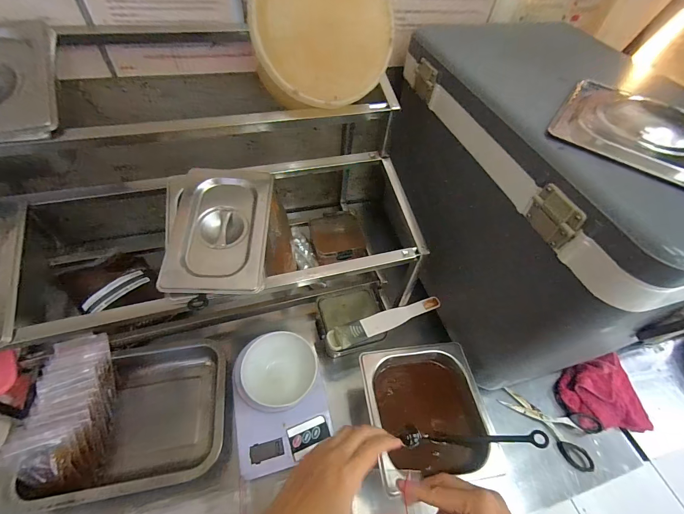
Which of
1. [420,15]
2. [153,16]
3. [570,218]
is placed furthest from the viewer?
[420,15]

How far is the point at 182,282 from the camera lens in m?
0.363

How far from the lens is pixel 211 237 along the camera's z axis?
0.395 metres

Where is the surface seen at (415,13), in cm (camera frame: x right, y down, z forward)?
(12.0, -39.8, 52.4)

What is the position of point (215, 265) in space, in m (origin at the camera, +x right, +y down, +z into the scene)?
(-0.149, 0.010, 0.379)

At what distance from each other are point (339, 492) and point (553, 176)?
0.356 metres

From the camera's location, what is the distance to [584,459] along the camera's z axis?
0.494 metres

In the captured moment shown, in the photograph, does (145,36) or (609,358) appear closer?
(145,36)

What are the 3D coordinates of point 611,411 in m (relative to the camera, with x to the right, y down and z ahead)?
(0.437, 0.251, 0.520)

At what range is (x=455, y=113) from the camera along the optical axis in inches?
17.04

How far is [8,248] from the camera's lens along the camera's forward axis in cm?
35.9

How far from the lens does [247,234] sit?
0.404 metres

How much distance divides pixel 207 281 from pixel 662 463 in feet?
5.851

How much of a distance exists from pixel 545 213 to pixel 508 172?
0.238 ft

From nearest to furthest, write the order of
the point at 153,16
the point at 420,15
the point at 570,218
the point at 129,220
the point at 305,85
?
the point at 570,218, the point at 305,85, the point at 153,16, the point at 420,15, the point at 129,220

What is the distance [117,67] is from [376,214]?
0.555 metres

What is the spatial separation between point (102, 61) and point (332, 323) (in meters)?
0.538

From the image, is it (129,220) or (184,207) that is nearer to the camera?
(184,207)

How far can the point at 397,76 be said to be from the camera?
553 millimetres

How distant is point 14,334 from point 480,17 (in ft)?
2.604

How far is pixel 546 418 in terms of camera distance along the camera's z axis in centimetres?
52.0

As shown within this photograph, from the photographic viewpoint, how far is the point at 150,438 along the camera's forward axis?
1.736ft

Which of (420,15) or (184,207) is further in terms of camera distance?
(420,15)
